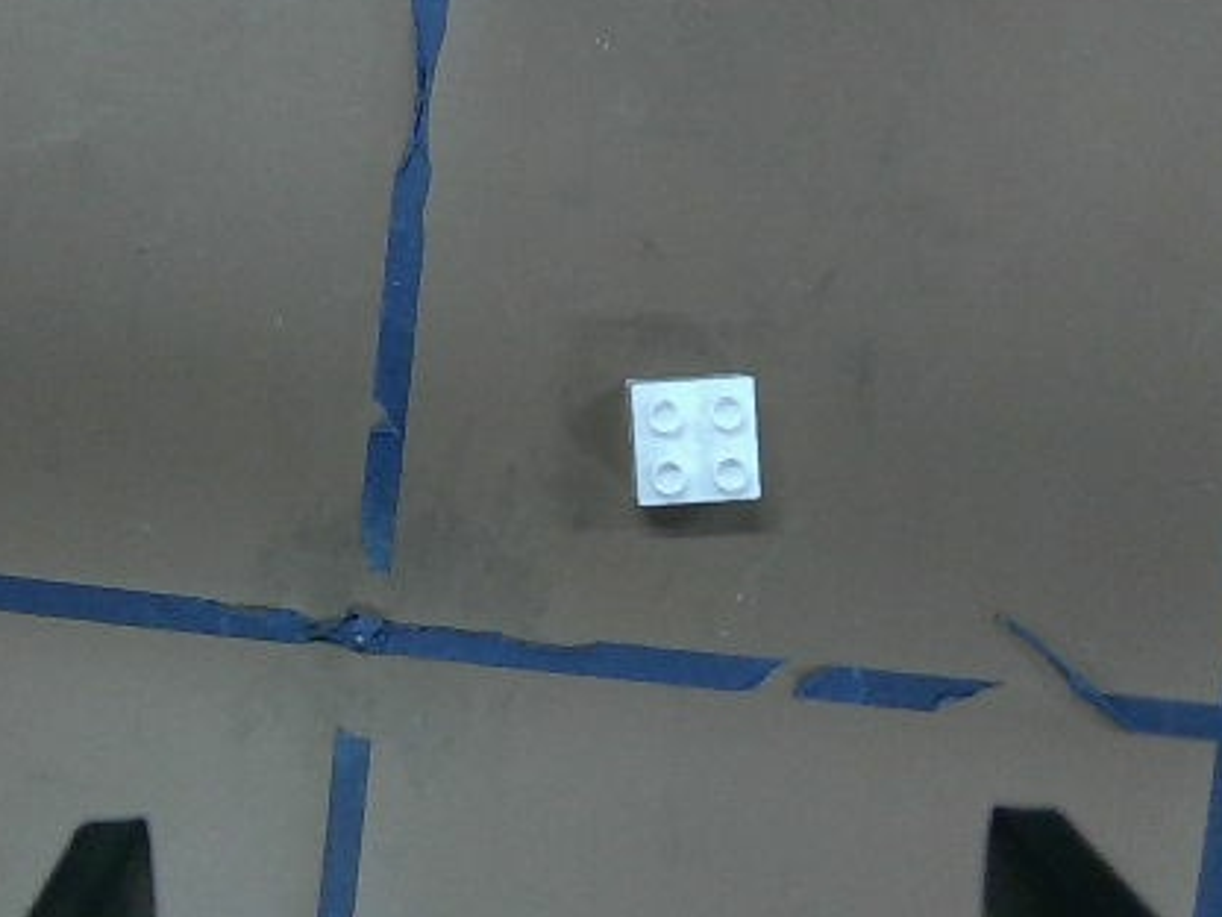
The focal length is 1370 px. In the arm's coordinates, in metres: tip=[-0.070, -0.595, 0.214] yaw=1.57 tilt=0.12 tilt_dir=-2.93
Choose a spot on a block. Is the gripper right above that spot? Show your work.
Block: pixel (694, 427)
Going straight down, the gripper lands at: (528, 568)
Offset right in the picture ~ 0.043 m
Offset up in the picture ~ 0.039 m
Picture right, in the arm's axes = (cos(yaw), sin(yaw)) = (cos(1.57), sin(1.57)) = (0.001, 1.000)
Picture up, in the arm's axes = (-sin(yaw), cos(yaw)) = (-1.000, 0.001)
Move = offset right * picture right + offset up * picture up = 0.043 * (0.001, 1.000) + 0.039 * (-1.000, 0.001) = (-0.039, 0.043) m
Target = tip + move = (-0.070, -0.595) + (-0.039, 0.043) = (-0.109, -0.552) m
Length of the move = sqrt((-0.039)**2 + 0.043**2) = 0.058 m
Lined up (within 0.02 m)? 0.058 >= 0.02, so no
